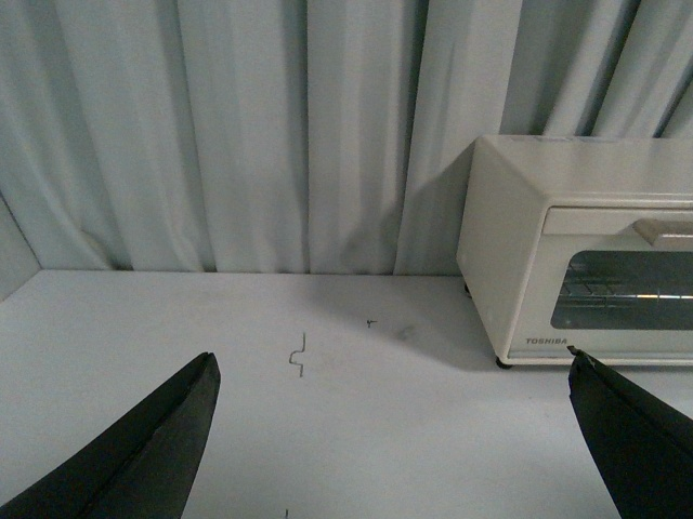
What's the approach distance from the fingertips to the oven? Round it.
~24 centimeters
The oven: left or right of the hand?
Right
